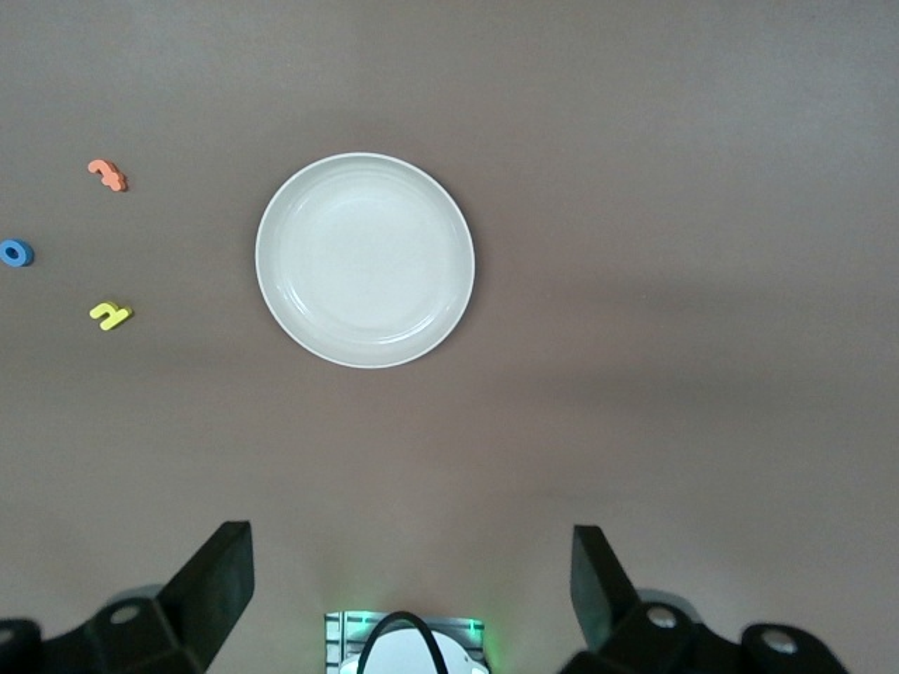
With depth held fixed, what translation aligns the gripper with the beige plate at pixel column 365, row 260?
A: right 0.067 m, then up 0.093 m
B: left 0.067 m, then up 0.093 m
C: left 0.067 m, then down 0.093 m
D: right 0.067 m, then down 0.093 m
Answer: B
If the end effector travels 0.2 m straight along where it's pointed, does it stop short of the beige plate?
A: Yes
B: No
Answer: A
